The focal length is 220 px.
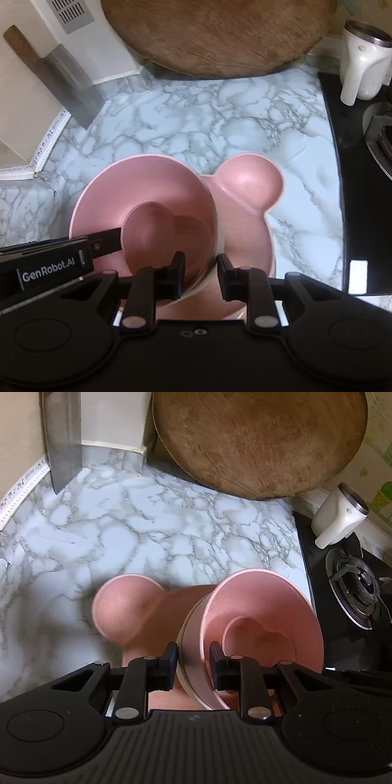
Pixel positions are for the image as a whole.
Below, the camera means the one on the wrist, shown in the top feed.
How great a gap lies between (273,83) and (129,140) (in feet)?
0.958

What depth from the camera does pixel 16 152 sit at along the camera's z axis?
30.5 centimetres

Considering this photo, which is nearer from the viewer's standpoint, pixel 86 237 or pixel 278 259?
pixel 86 237

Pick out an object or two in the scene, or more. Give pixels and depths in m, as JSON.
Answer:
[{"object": "plate", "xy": [248, 193], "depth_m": 0.239}, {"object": "white mug", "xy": [363, 60], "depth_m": 0.212}, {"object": "cleaver", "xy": [64, 81], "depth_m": 0.362}]

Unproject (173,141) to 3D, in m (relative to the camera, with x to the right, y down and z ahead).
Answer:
(-0.037, -0.090, 0.360)

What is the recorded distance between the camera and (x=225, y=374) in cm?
3.8

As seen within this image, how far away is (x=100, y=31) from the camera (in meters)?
0.317

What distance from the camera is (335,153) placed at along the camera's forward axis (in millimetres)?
280

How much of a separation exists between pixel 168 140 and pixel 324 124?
0.258 metres

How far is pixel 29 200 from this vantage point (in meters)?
0.408

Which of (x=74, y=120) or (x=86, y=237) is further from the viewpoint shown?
(x=74, y=120)

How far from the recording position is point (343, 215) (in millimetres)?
239

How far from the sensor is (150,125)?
39.4 centimetres

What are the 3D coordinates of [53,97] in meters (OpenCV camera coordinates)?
(-0.297, -0.207, 0.365)

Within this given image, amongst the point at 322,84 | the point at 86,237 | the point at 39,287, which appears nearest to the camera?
the point at 39,287

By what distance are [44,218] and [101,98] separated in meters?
0.304

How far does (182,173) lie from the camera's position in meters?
0.152

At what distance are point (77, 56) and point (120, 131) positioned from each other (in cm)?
21.8
